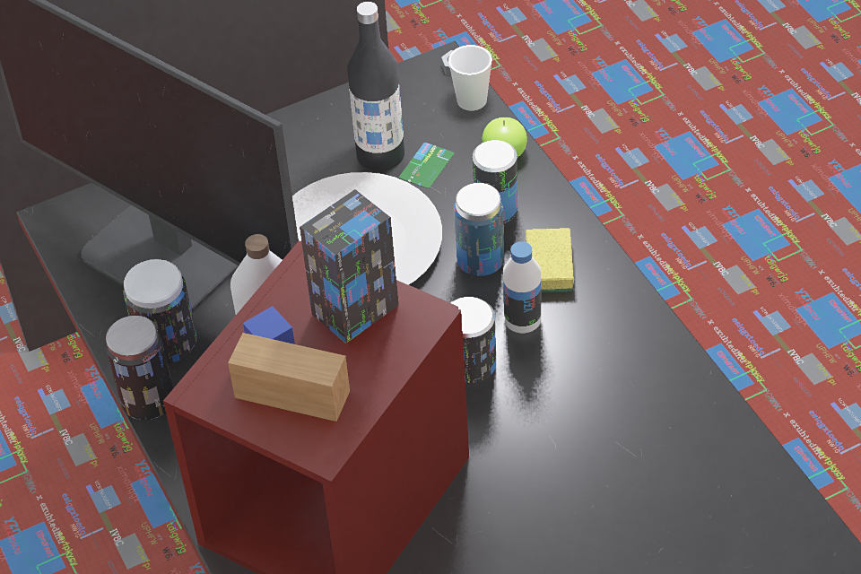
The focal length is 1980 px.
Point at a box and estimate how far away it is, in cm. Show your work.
Pixel: (350, 265)
Endpoints: (305, 272), (393, 260)
Span in pixels = √((393 − 305)² + (272 − 260)²) = 89 px
Real span ≈ 10.8 cm
Distance = focal length × real span / span in pixels = 1980 × 10.8 / 89 = 240.3 cm
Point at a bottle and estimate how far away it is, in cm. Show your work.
Pixel: (522, 290)
Endpoints: (503, 287), (540, 286)
Span in pixels = √((540 − 503)² + (287 − 286)²) = 37 px
Real span ≈ 5.2 cm
Distance = focal length × real span / span in pixels = 1980 × 5.2 / 37 = 278.3 cm
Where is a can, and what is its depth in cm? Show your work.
Pixel: (498, 172)
Endpoints: (473, 181), (517, 181)
Span in pixels = 517 − 473 = 44 px
Real span ≈ 6.4 cm
Distance = focal length × real span / span in pixels = 1980 × 6.4 / 44 = 288.0 cm
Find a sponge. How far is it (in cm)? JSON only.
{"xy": [552, 257], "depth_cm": 291.5}
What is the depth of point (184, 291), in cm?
278.5
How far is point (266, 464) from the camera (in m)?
2.714
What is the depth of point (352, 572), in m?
2.497
